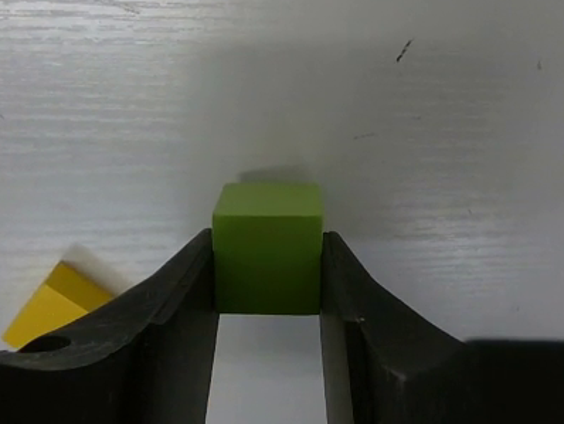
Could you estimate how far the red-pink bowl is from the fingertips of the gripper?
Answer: I don't see a red-pink bowl.
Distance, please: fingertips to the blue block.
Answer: I don't see any blue block in this image.
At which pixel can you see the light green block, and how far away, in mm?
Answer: column 269, row 220, 125 millimeters
